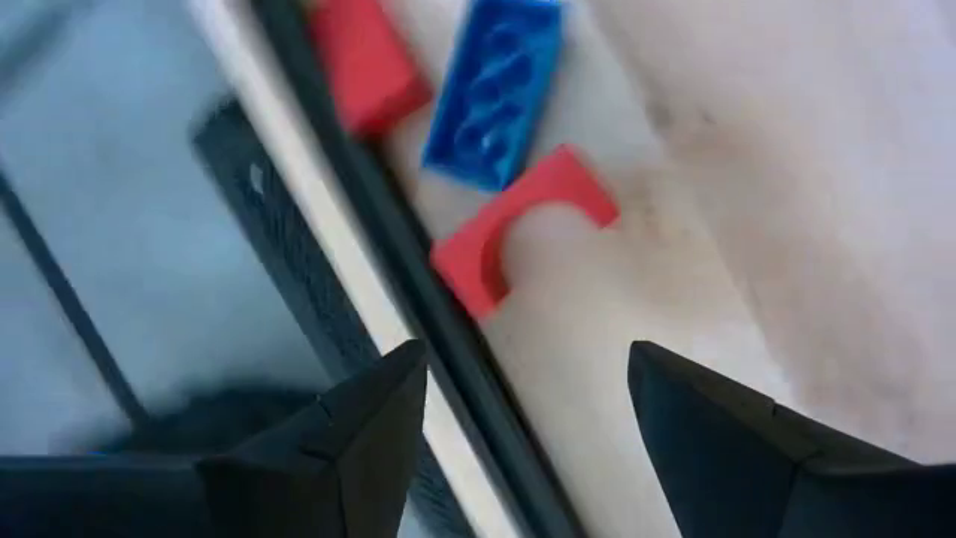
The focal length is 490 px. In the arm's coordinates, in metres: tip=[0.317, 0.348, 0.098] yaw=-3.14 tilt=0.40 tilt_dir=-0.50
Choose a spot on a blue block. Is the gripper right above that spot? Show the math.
Blue block: at (493, 97)
Going straight down, the gripper lands at: (585, 290)
Error right in the picture: about -0.031 m
Error up in the picture: about 0.070 m
Picture right, in the arm's axes = (cos(yaw), sin(yaw)) = (cos(-3.14), sin(-3.14)) = (-1.000, -0.002)
Picture up, in the arm's axes = (-sin(yaw), cos(yaw)) = (0.002, -1.000)
Move = error right * picture right + error up * picture up = -0.031 * (-1.000, -0.002) + 0.070 * (0.002, -1.000) = (0.031, -0.070) m
New position = tip + move = (0.317, 0.348) + (0.031, -0.070) = (0.348, 0.278) m
Length of the move = sqrt(0.031^2 + (-0.070)^2) = 0.077 m
Lined up (within 0.02 m)? 0.077 >= 0.02, so no
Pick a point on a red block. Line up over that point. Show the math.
Red block: at (380, 84)
Going straight down, the gripper lands at: (585, 290)
Error right in the picture: about -0.072 m
Error up in the picture: about 0.076 m
Picture right, in the arm's axes = (cos(yaw), sin(yaw)) = (cos(-3.14), sin(-3.14)) = (-1.000, -0.002)
Picture up, in the arm's axes = (-sin(yaw), cos(yaw)) = (0.002, -1.000)
Move = error right * picture right + error up * picture up = -0.072 * (-1.000, -0.002) + 0.076 * (0.002, -1.000) = (0.072, -0.076) m
New position = tip + move = (0.317, 0.348) + (0.072, -0.076) = (0.389, 0.272) m
Length of the move = sqrt(0.072^2 + (-0.076)^2) = 0.105 m
Lined up already (within 0.02 m)? 0.105 >= 0.02, so no
